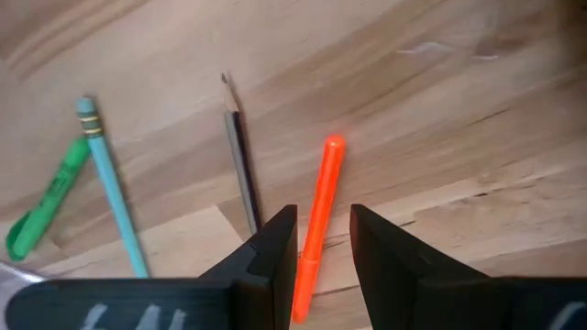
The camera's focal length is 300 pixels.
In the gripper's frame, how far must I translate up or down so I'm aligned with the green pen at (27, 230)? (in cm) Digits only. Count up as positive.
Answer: -6.0
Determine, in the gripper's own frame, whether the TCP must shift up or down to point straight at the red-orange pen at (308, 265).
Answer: down
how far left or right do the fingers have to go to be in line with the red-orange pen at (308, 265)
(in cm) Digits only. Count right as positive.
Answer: -0.5
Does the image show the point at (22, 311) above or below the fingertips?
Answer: below
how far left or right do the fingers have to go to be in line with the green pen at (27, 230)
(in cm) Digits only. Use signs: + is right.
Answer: -20.1
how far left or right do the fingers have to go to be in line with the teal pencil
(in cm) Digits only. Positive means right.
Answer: -12.1
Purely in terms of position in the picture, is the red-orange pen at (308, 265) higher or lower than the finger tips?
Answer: lower
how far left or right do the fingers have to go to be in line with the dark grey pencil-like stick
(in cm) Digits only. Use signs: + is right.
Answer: -4.2
